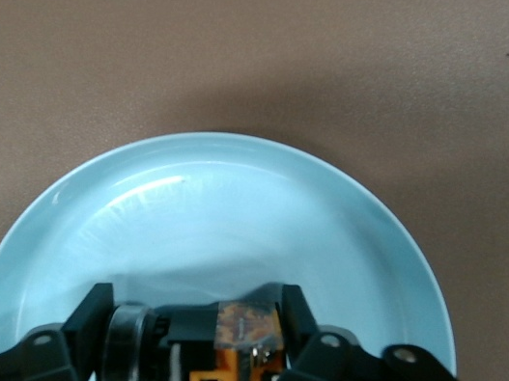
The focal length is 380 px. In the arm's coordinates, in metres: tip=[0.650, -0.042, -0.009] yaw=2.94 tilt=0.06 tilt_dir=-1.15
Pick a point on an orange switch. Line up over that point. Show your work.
Orange switch: at (241, 325)
Going straight down, the gripper lands at: (196, 312)
Offset right in the picture ≈ 0.020 m
Offset up in the picture ≈ 0.007 m, after correcting for the viewing angle (in raw pixels, the point is below the landing spot)
Picture right, in the arm's axes = (cos(yaw), sin(yaw)) = (cos(2.94), sin(2.94)) = (-0.980, 0.200)
Picture up, in the arm's axes = (-sin(yaw), cos(yaw)) = (-0.200, -0.980)
Move = offset right * picture right + offset up * picture up = 0.020 * (-0.980, 0.200) + 0.007 * (-0.200, -0.980) = (-0.021, -0.003) m
Target = tip + move = (0.650, -0.042) + (-0.021, -0.003) = (0.629, -0.045) m
Distance to move = sqrt((-0.021)^2 + (-0.003)^2) = 0.021 m
Lined up to begin with (within 0.02 m)? 0.021 >= 0.02, so no
